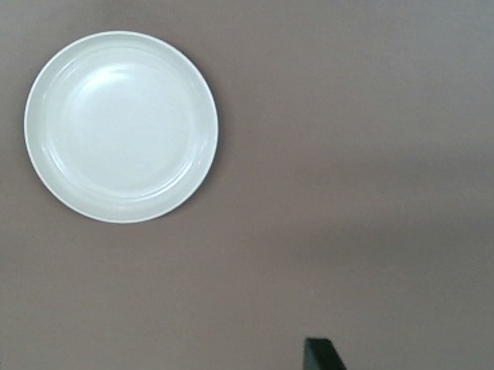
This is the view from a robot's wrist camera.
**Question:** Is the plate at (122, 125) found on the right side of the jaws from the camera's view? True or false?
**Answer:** False.

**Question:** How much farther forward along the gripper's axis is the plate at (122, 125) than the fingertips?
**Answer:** 15.7 in.

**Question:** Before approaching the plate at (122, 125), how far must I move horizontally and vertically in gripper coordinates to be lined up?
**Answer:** Left by 2.2 in; up by 2.0 in.

